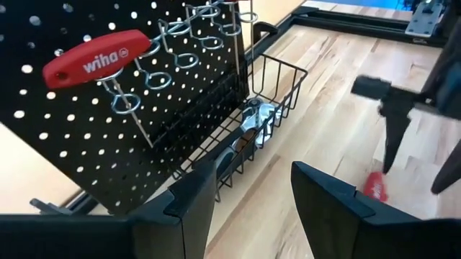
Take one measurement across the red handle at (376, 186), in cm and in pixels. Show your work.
Real size: about 2.9 cm
Edges: (364, 186), (385, 186)
Size in the image = 385 - 364 = 21 px
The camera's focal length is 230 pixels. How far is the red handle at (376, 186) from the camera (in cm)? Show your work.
Depth = focal length * real size / size in the image = 230 * 2.9 / 21 = 31.8 cm
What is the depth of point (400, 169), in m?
0.341
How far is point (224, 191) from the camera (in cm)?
35.7
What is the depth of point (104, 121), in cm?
24.2
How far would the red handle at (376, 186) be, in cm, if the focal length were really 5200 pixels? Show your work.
Depth = focal length * real size / size in the image = 5200 * 2.9 / 21 = 718.1 cm
